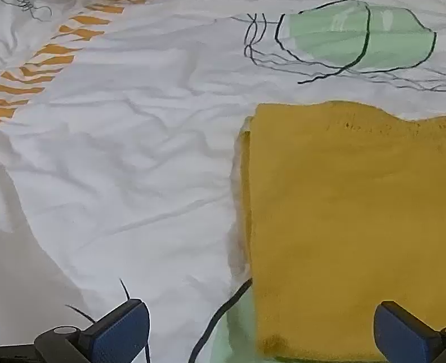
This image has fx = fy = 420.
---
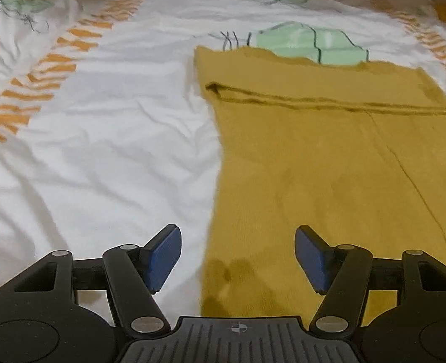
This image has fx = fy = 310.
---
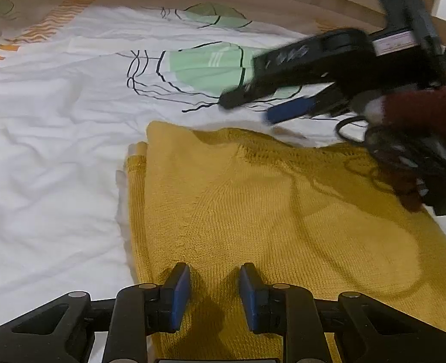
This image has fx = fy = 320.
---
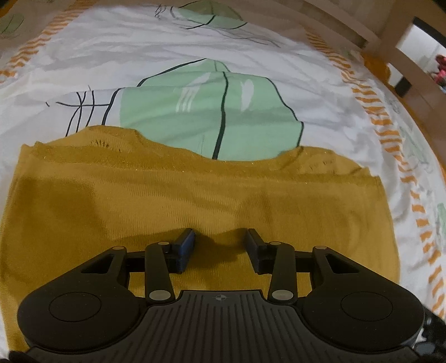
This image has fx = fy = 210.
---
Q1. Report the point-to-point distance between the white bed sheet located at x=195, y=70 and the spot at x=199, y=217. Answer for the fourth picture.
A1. about 20.5 cm

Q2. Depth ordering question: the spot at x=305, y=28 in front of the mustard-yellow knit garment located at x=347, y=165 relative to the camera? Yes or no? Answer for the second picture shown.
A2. no

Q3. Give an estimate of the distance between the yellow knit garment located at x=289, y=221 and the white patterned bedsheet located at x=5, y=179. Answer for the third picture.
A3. about 19.8 cm

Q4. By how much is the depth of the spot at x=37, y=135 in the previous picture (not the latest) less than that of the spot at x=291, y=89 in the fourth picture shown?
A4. 4.1 cm

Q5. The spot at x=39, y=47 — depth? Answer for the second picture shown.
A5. about 44.3 cm

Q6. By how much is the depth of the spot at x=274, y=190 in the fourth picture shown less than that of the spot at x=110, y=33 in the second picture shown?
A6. 29.2 cm

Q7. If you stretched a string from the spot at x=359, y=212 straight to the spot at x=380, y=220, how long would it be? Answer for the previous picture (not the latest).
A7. about 1.6 cm

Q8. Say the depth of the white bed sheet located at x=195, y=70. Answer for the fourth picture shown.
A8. about 25.0 cm

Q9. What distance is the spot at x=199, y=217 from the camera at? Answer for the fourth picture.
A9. about 15.7 cm

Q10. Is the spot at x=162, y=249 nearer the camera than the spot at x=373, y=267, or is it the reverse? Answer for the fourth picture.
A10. the spot at x=162, y=249

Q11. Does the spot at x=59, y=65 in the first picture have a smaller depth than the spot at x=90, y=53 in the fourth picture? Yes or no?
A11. no

